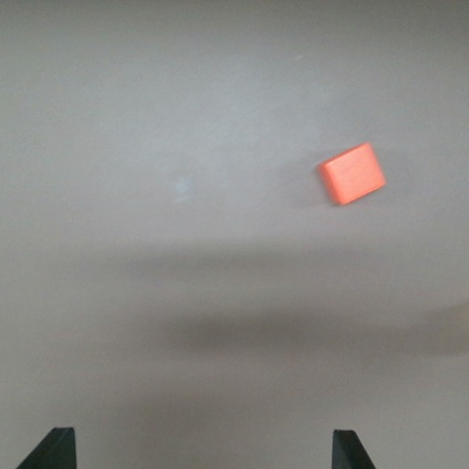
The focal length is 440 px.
### In the real world, how wide is the orange block, in centimeters?
6.0 centimeters

### Camera distance of the orange block, in centimeters?
47.0 centimeters

